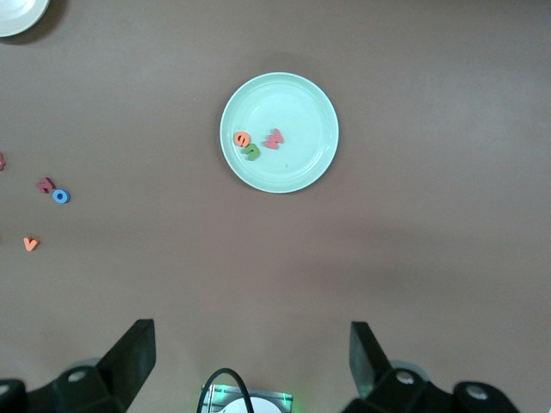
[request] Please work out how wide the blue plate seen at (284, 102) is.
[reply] About 20 cm.
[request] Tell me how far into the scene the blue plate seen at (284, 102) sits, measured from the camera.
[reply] About 57 cm.
